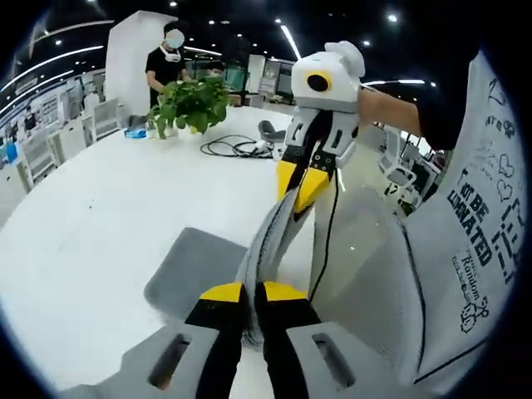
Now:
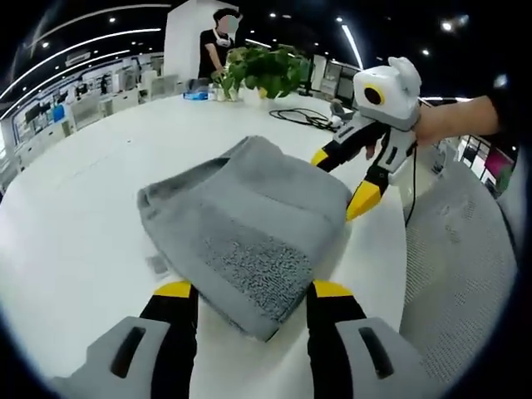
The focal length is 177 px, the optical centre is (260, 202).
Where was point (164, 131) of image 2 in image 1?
[116, 191]
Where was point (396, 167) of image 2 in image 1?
moved
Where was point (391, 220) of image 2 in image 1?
[299, 244]
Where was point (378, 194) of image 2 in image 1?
moved
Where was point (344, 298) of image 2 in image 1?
on the gripper
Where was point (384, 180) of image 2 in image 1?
moved
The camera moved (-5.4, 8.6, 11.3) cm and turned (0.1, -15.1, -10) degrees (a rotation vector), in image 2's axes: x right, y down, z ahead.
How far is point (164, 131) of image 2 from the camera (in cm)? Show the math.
Match in image 1: (116, 191)
Lens distortion: too large to triangulate
Depth by eye ~ 37.7 cm
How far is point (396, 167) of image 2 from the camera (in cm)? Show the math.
Match in image 1: it moved, so can't triangulate
Depth by eye ~ 14.3 cm
